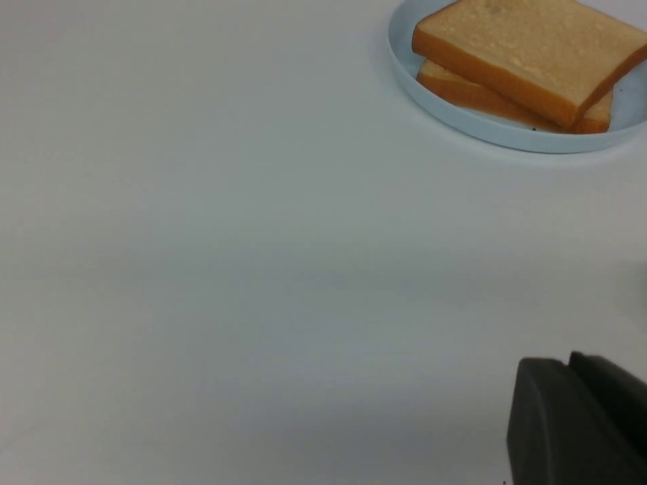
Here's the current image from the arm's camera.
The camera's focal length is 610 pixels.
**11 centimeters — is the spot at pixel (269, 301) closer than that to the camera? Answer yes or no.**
No

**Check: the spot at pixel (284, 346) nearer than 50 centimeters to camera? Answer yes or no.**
Yes

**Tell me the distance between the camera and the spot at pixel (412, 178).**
I'd estimate 32.8 centimeters.

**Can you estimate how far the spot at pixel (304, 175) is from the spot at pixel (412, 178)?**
Estimated: 5.8 centimeters.

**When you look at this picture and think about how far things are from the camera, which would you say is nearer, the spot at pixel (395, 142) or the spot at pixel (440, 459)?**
That's the spot at pixel (440, 459).

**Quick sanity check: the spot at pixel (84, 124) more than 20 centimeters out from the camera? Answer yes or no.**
Yes

